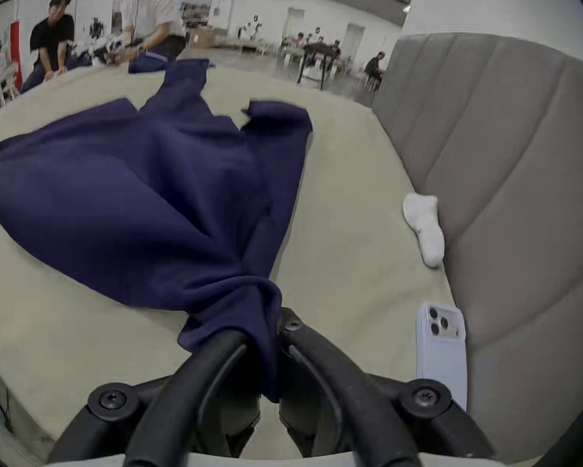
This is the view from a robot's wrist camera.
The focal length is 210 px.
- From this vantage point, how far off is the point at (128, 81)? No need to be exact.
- Close to 18 inches.
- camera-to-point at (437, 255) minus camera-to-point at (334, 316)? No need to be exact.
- 3 inches, approximately.
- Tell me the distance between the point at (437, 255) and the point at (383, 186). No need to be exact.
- ~7 inches
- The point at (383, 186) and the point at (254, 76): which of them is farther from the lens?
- Probably the point at (254, 76).
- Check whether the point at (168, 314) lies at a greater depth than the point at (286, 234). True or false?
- False.
